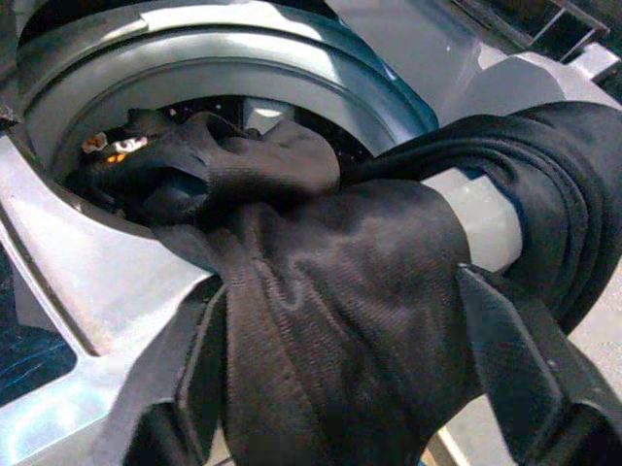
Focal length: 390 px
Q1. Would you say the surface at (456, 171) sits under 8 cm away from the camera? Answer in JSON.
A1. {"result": false}

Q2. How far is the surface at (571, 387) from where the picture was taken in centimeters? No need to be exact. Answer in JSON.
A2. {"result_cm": 7}

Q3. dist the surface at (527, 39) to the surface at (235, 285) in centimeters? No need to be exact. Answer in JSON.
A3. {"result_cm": 24}

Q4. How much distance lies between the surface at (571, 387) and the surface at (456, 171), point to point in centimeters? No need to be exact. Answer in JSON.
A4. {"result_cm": 9}

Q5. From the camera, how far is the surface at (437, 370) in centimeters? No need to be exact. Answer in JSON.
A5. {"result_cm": 11}

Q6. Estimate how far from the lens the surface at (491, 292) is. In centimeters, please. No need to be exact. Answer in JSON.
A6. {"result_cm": 10}

